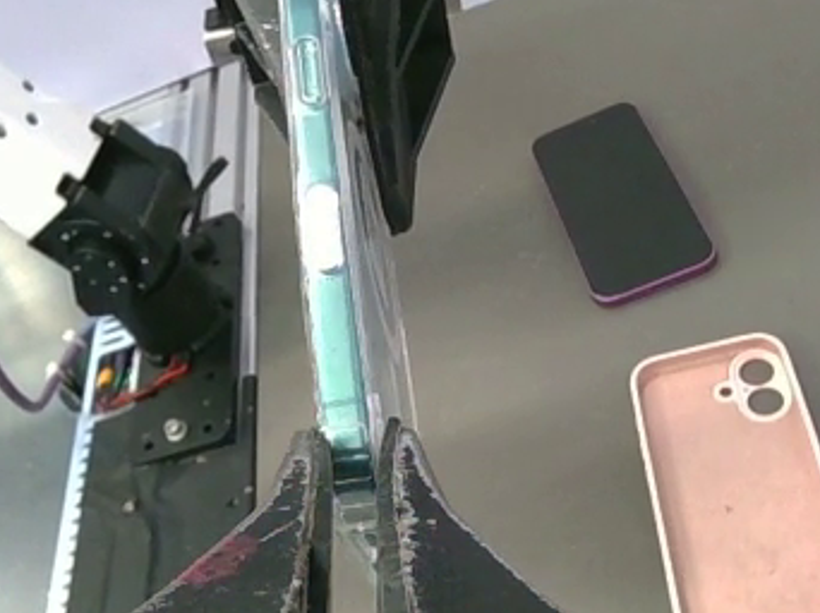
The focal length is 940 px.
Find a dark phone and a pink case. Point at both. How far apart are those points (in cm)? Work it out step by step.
Dark phone: at (636, 231), depth ~ 53.0 cm
Pink case: at (763, 573), depth ~ 39.7 cm
Difference across the image ~ 16.0 cm
Depth difference = 53.0 - 39.7 = 13.3 cm
Distance = sqrt(difference across the image**2 + depth difference**2) = sqrt(16.0**2 + 13.3**2) = 20.8 cm
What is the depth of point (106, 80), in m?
0.84
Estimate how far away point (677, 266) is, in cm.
50.5
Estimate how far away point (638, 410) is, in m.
0.46
